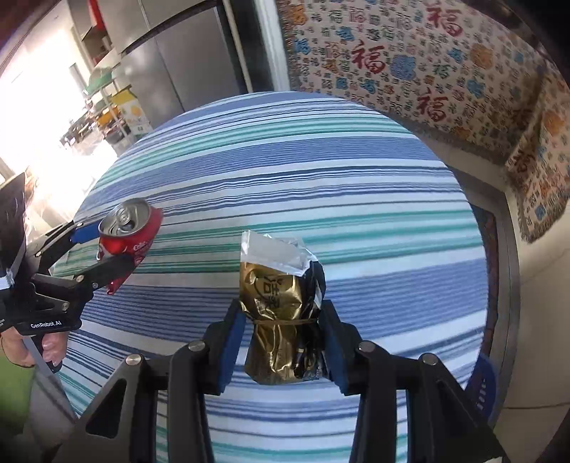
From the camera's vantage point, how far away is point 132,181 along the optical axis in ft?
1.053

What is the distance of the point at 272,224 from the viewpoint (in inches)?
8.86

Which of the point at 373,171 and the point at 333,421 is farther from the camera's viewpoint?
the point at 373,171

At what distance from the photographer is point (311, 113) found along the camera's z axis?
0.332 meters

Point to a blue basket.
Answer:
[483, 385]

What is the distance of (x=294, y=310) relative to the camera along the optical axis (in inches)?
4.33

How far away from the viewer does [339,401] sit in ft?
0.448

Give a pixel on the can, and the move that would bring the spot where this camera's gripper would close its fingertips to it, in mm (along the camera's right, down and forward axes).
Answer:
(130, 233), offset (-126, -47, 21)

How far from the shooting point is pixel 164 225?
0.821 feet

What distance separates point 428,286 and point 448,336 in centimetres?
5.3

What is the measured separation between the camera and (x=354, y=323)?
0.166 metres

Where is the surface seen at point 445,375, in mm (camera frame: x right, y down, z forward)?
(61, 48, 53)

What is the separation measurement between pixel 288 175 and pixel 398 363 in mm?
233

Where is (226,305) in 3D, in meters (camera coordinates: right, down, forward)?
(-0.050, 0.054, 0.190)

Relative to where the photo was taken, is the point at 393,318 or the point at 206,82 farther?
the point at 206,82

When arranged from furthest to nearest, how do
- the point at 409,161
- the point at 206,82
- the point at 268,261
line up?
the point at 206,82
the point at 409,161
the point at 268,261

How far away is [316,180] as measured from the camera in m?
0.247

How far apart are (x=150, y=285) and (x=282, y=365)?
7.20 inches

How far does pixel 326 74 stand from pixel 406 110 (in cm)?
31.7
